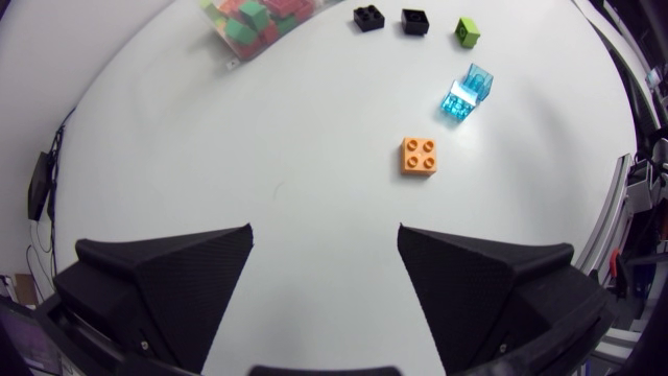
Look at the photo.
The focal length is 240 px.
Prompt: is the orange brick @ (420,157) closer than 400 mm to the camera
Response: yes

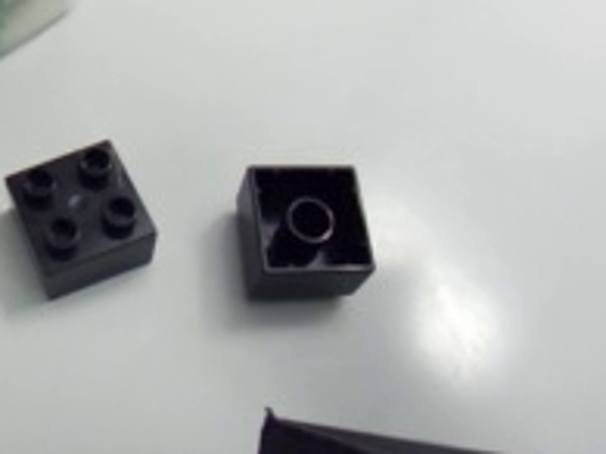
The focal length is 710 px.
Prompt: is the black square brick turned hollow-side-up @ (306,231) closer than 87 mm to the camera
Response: no

